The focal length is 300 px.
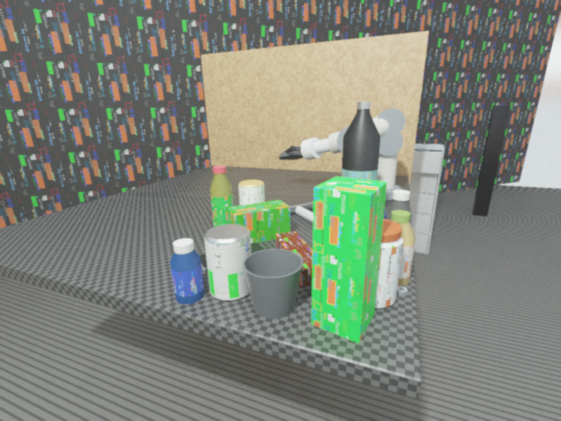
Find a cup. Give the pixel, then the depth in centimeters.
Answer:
(273,290), 41.5 centimeters

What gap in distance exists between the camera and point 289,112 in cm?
148.3

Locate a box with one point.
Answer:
(346, 253)

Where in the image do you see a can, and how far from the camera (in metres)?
(227,260), 0.458 metres

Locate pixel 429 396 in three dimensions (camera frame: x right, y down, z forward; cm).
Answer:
(58.4, 72.5, 115.8)

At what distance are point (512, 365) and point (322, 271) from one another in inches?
56.52

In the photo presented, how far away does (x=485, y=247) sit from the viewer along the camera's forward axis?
7.771 feet

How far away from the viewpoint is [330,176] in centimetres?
138.3

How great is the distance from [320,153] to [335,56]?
0.59m

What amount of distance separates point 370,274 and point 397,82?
45.47 inches

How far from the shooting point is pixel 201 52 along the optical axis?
253.8 centimetres

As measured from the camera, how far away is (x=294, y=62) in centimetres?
140.2

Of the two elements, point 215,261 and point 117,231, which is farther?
point 117,231

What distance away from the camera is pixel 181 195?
1.12m

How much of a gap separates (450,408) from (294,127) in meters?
1.35

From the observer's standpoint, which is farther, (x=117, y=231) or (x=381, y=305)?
(x=117, y=231)

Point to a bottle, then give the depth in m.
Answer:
[187,273], 0.463 m

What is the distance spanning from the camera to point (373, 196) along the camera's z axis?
339mm

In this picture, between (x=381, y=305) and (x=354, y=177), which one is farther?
(x=354, y=177)

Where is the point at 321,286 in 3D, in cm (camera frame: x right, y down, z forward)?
(5.5, 10.2, 39.9)

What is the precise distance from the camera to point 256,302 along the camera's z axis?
17.29 inches
